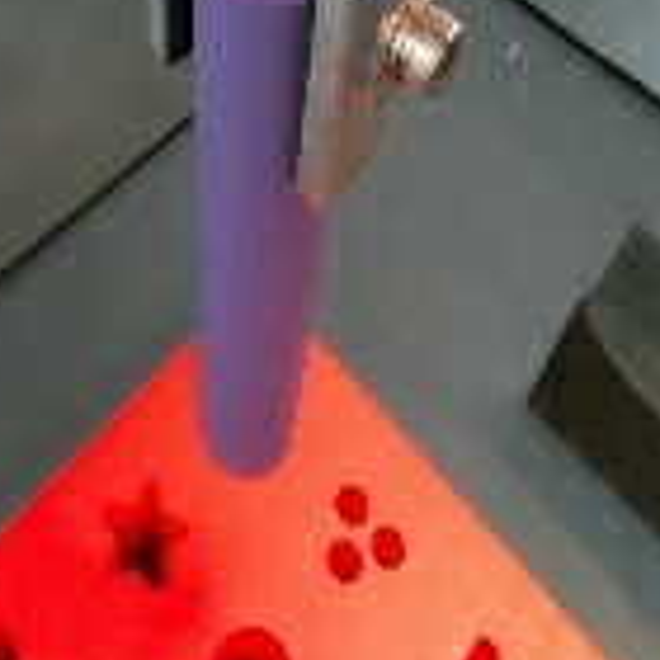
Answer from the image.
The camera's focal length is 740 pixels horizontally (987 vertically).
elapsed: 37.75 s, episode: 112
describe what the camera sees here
A gripper holds a purple rod over a red board with cut-out holes, with grey surfaces around it and a dark block at the right.
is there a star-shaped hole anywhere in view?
Yes, there's a star-shaped hole in the red board.
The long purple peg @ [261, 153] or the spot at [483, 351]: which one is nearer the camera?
The long purple peg @ [261, 153], by the look of it.
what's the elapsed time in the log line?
The elapsed time is 37.75 s.
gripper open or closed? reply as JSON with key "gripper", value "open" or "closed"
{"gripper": "closed"}
